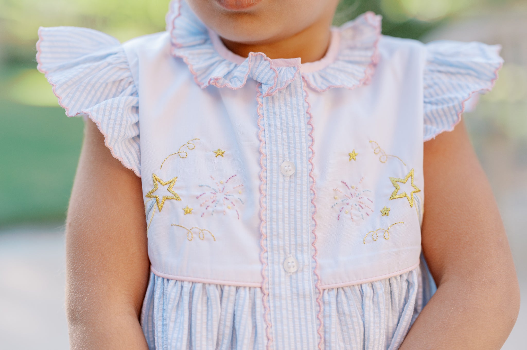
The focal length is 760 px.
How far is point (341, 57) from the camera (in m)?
0.616
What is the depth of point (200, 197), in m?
0.534
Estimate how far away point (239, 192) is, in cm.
53.9
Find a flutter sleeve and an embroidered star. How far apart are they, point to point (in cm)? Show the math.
Flutter sleeve: pixel (94, 84), depth ≈ 55.3 cm
Embroidered star: pixel (168, 189), depth ≈ 53.5 cm
Gap across the image ≈ 9.4 cm
Depth gap = 55.3 - 53.5 = 1.8 cm
Total distance = √(gap across the image² + depth gap²) = √(9.4² + 1.8²) = 9.6 cm
